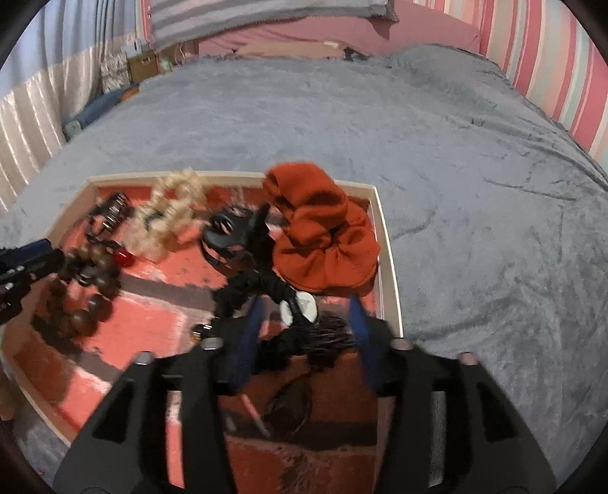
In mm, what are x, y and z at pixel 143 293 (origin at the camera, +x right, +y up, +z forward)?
(-123, -39, 147)

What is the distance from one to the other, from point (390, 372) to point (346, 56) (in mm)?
1508

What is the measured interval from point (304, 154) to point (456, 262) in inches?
8.06

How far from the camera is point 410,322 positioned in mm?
143

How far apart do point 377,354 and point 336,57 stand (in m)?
1.434

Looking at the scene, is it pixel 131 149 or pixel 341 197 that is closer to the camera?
pixel 341 197

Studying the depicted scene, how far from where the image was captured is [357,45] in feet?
3.550

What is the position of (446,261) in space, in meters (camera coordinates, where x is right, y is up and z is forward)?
(0.123, -0.017, 0.175)

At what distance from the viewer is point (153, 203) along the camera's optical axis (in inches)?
6.89

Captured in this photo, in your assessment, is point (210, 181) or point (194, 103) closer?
point (210, 181)

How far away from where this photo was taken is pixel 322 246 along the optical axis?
0.484 feet

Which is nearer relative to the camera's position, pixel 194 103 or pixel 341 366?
pixel 341 366

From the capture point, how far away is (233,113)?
14.57 inches

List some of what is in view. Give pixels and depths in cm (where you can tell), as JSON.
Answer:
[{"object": "orange scrunchie", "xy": [323, 236], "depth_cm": 14.4}, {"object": "black beaded hair tie", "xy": [323, 338]}]

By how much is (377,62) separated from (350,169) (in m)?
1.268

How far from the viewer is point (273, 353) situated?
0.121 meters

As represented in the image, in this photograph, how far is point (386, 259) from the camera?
0.472 feet

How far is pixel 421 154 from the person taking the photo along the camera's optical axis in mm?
294
